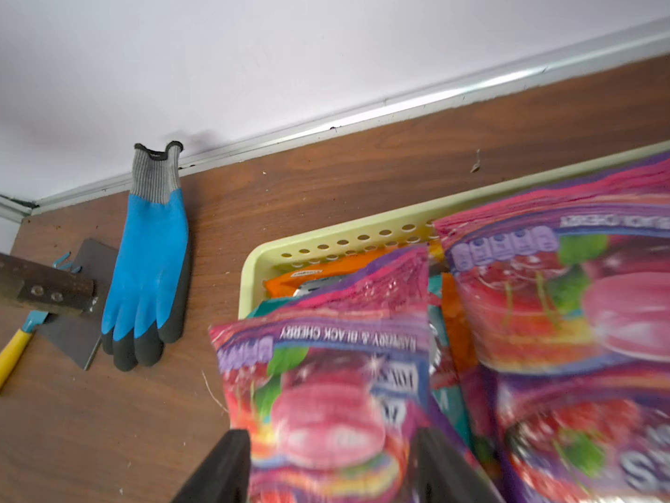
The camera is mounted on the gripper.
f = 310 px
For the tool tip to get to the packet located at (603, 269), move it 111 millimeters to the right, 33 millimeters up and 49 millimeters forward.
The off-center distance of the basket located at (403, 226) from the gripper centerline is 54 millimeters to the right.
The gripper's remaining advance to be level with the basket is 132 millimeters.
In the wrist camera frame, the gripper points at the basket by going up.
